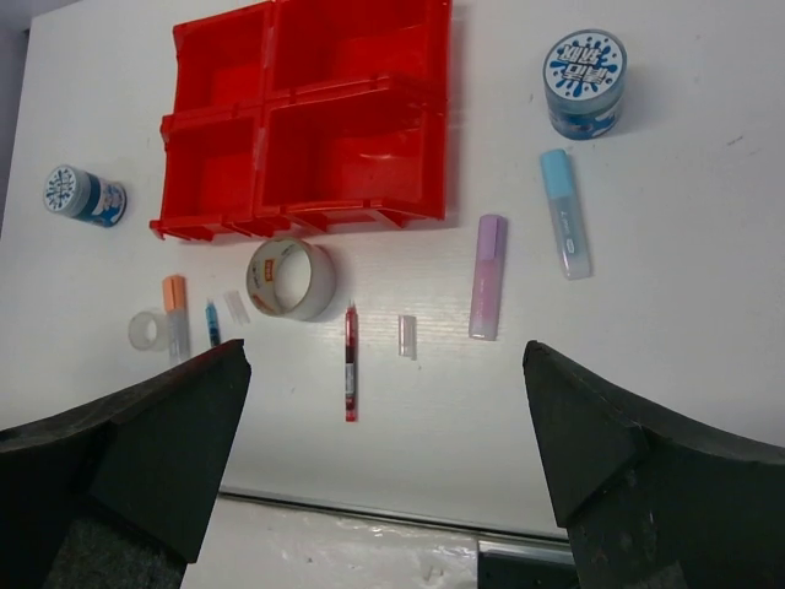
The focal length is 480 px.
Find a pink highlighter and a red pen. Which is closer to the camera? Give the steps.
Pink highlighter: pixel (492, 239), depth ≈ 44.8 cm
Red pen: pixel (350, 312), depth ≈ 50.6 cm
Compare the depths: 44.8 < 50.6
Answer: pink highlighter
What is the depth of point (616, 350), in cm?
41.0
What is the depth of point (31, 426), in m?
0.08
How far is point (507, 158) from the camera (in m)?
0.47
